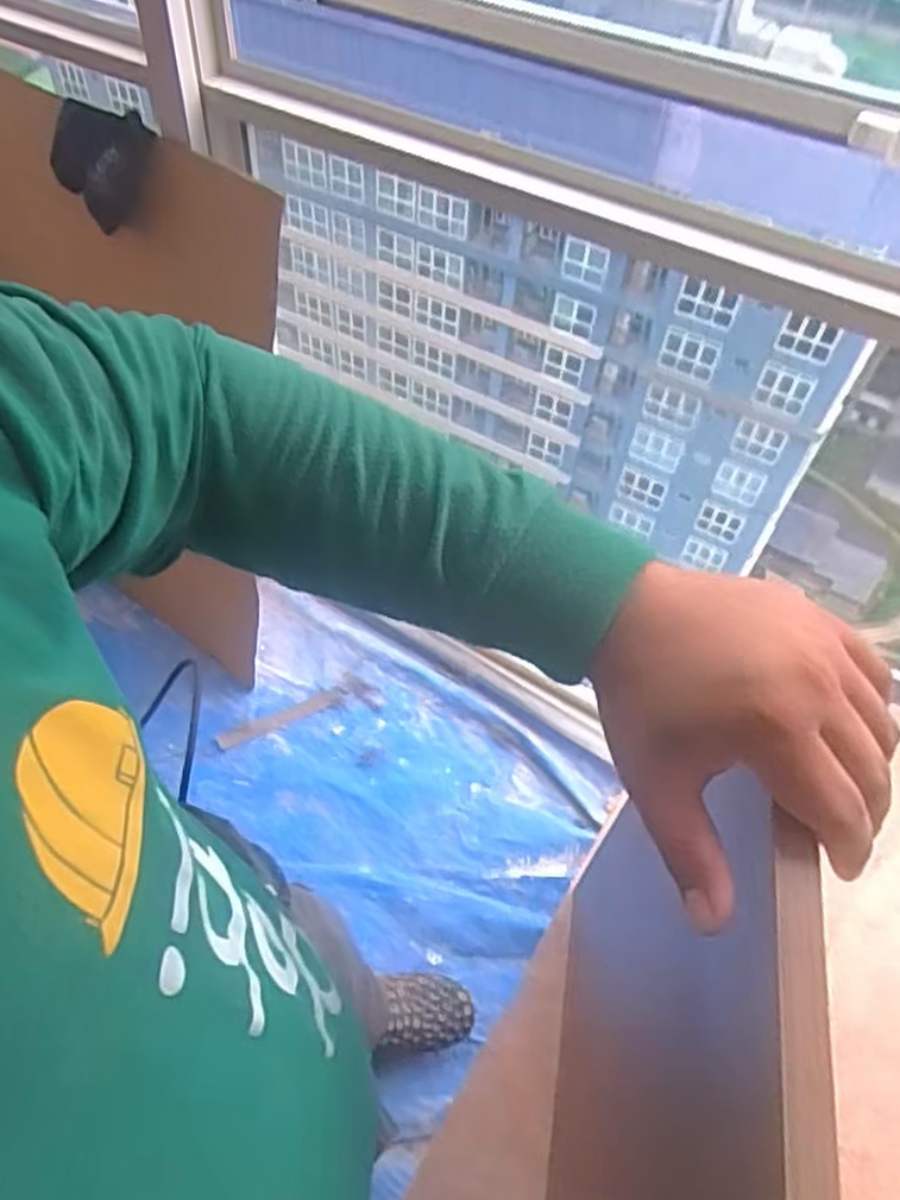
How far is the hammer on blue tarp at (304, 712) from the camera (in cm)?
162.4
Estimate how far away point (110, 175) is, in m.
1.222
